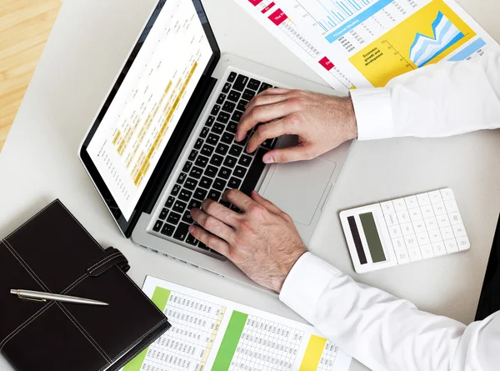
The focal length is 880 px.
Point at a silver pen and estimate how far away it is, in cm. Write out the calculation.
Location: (53, 298)
Edges: (11, 293), (108, 304)
Size in the image = sqrt((108 - 11)^2 + (304 - 293)^2) = 98 px
Actual size ≈ 13.3 cm
Depth = focal length * actual size / size in the image = 880 * 13.3 / 98 = 119.4 cm
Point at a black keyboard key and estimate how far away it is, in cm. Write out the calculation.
Location: (253, 172)
Edges: (245, 193), (263, 148)
Size in the image = sqrt((263 - 245)^2 + (193 - 148)^2) = 48 px
Actual size ≈ 7.3 cm
Depth = focal length * actual size / size in the image = 880 * 7.3 / 48 = 133.8 cm
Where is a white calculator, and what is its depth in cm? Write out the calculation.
Location: (403, 230)
Edges: (347, 240), (462, 222)
Size in the image = sqrt((462 - 347)^2 + (240 - 222)^2) = 116 px
Actual size ≈ 17.0 cm
Depth = focal length * actual size / size in the image = 880 * 17.0 / 116 = 129.0 cm
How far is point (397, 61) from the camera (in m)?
1.396
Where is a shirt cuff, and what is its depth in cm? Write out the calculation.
Location: (307, 284)
Edges: (294, 311), (318, 258)
Size in the image = sqrt((318 - 294)^2 + (311 - 258)^2) = 58 px
Actual size ≈ 8.3 cm
Depth = focal length * actual size / size in the image = 880 * 8.3 / 58 = 125.9 cm
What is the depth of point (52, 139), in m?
1.350
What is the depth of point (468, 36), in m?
1.407
